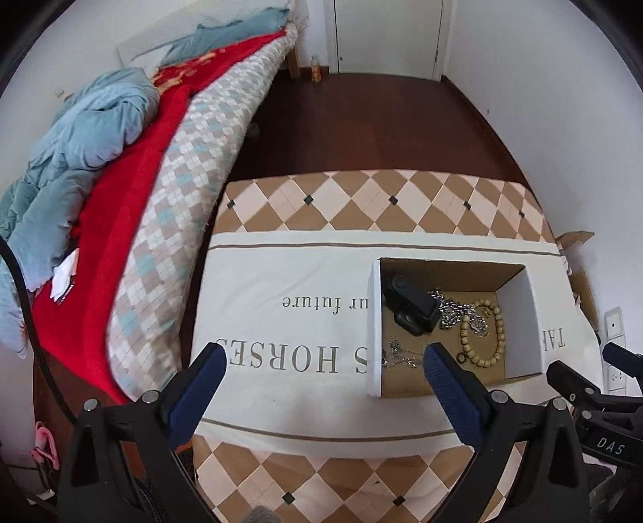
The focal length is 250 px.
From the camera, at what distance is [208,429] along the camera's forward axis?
219 mm

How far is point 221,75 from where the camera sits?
1.901ft

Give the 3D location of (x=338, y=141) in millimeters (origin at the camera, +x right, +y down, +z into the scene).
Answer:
(72, -636, 1070)

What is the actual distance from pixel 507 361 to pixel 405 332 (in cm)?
14.0

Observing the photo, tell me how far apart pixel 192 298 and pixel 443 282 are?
0.38m

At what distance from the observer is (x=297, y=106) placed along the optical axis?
125.6 centimetres

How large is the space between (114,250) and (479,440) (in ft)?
1.46

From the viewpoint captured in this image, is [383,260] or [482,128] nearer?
[383,260]

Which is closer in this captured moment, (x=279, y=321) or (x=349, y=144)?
(x=279, y=321)

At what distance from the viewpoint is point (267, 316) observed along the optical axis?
275 mm

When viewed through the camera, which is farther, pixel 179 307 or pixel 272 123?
pixel 272 123

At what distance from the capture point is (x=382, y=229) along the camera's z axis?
1.026 feet

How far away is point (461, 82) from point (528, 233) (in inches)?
68.05

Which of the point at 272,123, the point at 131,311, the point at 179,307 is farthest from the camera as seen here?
the point at 272,123

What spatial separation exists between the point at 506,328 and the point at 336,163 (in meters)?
0.95

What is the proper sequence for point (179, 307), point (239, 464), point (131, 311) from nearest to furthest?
point (239, 464), point (131, 311), point (179, 307)

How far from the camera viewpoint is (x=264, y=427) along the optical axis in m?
0.22

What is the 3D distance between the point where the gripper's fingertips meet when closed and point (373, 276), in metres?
0.10

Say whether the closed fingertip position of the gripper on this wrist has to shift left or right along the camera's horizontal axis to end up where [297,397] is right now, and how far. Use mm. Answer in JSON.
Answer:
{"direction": "left", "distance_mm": 27}

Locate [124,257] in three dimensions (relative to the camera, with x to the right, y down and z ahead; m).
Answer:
(-0.304, -0.023, 0.287)

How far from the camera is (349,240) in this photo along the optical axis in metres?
0.31

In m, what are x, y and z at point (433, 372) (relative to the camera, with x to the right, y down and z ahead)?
(0.051, 0.046, 0.100)

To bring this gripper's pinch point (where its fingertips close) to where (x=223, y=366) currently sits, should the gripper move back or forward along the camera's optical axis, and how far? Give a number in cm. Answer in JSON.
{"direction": "back", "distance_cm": 2.4}

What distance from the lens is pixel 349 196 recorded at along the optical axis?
1.112 feet

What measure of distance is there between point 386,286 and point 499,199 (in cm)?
28.9

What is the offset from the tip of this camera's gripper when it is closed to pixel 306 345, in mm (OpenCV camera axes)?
(-17, 43, 127)

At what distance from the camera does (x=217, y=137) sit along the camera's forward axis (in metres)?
0.45
